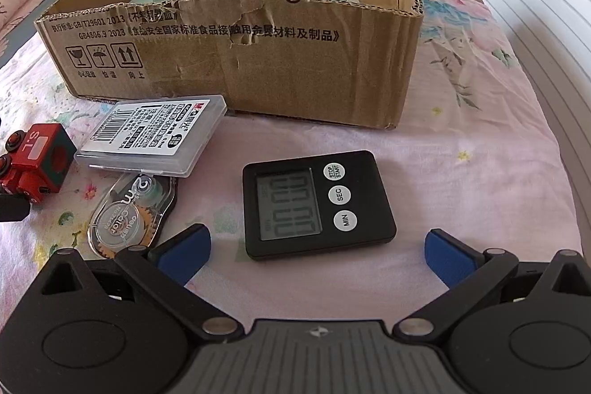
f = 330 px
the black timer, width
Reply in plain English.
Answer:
3 inches, roughly.
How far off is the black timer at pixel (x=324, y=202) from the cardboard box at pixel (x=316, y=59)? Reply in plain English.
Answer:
3 inches or so.
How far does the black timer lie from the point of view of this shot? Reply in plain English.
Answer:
Estimated at 6 inches.
